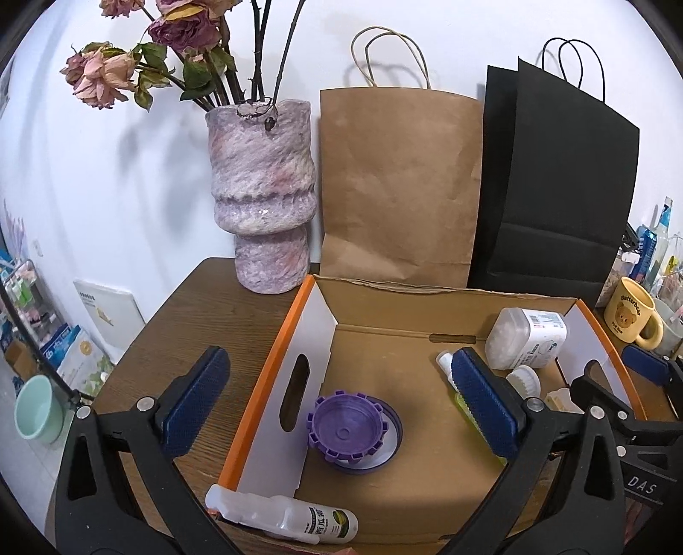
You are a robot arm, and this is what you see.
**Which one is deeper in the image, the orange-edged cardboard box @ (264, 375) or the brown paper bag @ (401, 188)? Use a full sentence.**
Of the brown paper bag @ (401, 188) and the orange-edged cardboard box @ (264, 375), the one farther from the camera is the brown paper bag.

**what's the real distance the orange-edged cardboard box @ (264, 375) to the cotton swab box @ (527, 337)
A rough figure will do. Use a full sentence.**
The Euclidean distance from the orange-edged cardboard box @ (264, 375) to the cotton swab box @ (527, 337) measures 22 cm.

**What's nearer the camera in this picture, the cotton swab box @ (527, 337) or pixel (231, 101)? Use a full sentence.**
Of the cotton swab box @ (527, 337) and pixel (231, 101), nearest the camera position is the cotton swab box @ (527, 337).

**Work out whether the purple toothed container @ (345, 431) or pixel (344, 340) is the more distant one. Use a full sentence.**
Between the purple toothed container @ (345, 431) and pixel (344, 340), the object deeper in the scene is pixel (344, 340).

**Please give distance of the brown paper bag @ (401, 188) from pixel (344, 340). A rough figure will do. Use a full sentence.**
The brown paper bag @ (401, 188) and pixel (344, 340) sit about 18 cm from each other.

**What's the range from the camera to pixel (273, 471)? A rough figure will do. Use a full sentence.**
Pixel (273, 471) sits 12 cm from the camera.

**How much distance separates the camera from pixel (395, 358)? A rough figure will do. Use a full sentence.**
Pixel (395, 358) is at a depth of 25 cm.

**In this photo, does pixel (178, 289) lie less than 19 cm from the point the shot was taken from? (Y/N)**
N

